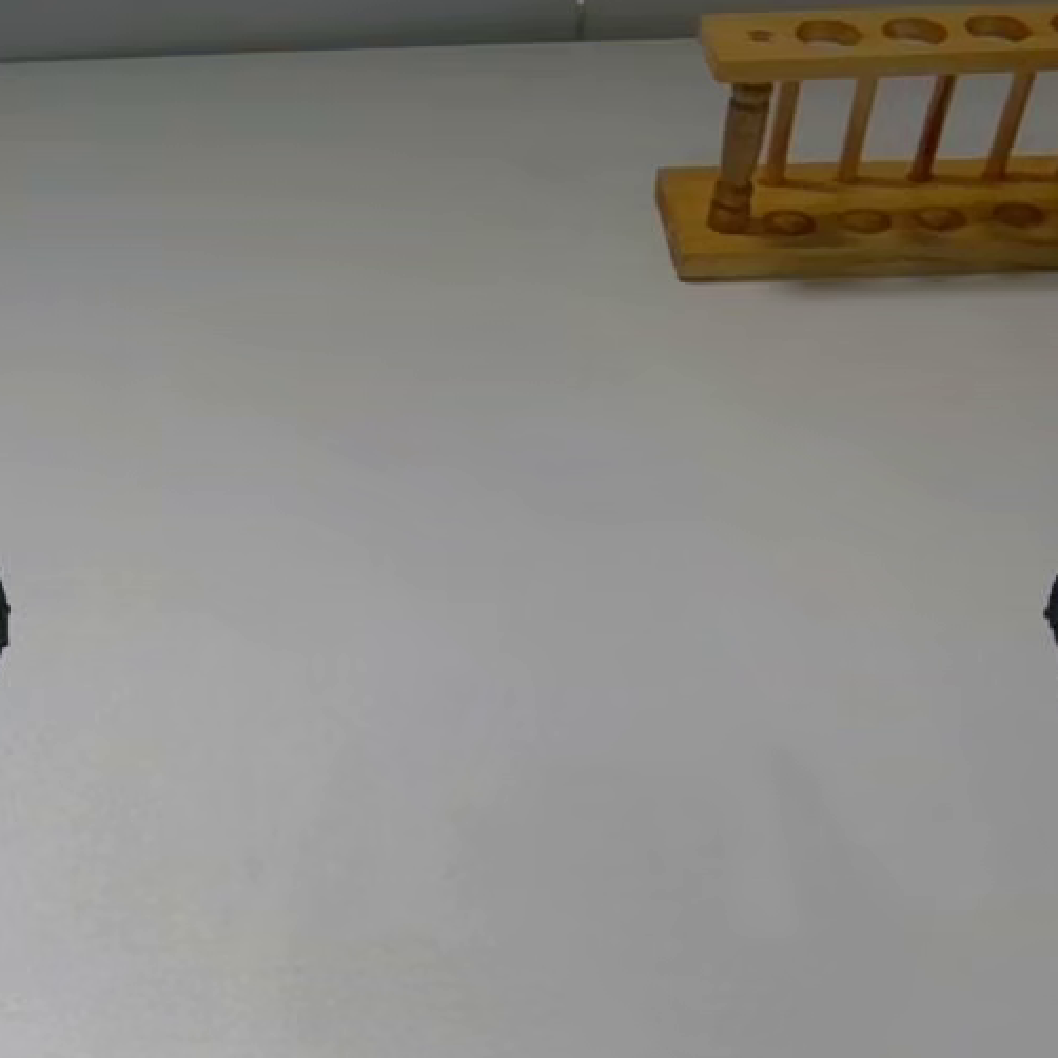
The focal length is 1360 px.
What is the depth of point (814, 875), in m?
0.285
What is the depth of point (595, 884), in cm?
28.4
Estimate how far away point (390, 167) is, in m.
0.491
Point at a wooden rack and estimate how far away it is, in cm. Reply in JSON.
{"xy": [774, 218], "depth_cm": 44.1}
